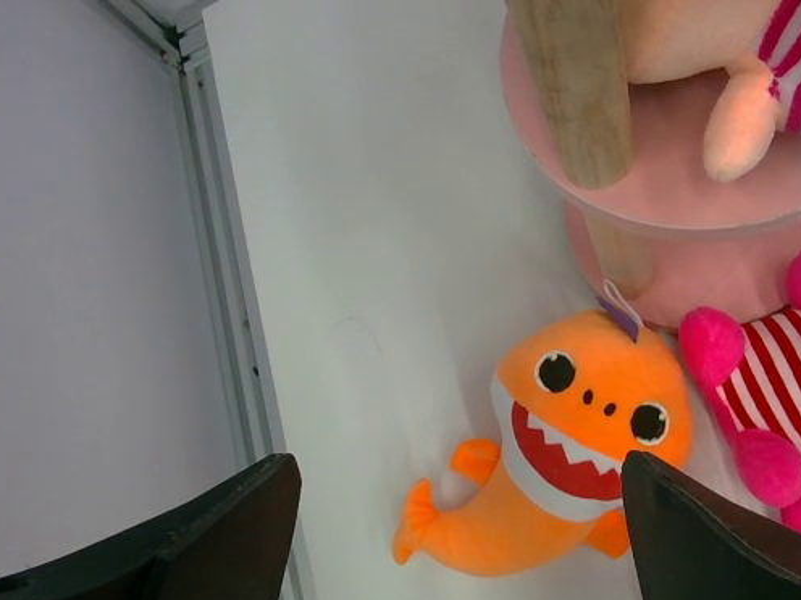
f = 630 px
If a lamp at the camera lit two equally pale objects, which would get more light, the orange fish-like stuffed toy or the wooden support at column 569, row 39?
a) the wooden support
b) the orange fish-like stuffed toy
a
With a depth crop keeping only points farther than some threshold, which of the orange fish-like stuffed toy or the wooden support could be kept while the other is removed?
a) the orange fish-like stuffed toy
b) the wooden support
a
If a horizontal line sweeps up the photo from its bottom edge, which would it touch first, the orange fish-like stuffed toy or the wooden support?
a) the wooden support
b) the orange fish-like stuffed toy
b
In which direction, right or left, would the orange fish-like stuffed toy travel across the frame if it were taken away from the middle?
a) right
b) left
a
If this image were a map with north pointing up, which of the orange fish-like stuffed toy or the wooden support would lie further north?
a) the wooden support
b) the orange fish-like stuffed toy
a
